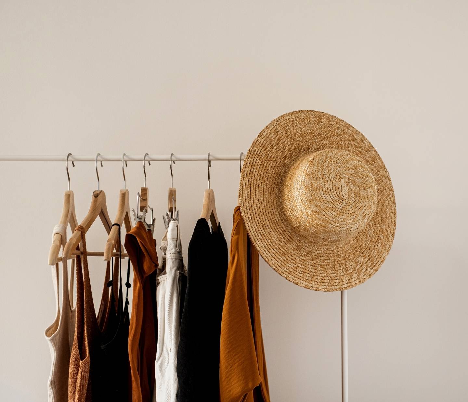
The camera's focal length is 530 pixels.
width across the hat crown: 192 mm
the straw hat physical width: 389 mm
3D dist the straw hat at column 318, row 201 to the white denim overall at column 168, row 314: 377 mm
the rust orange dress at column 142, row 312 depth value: 1095 mm
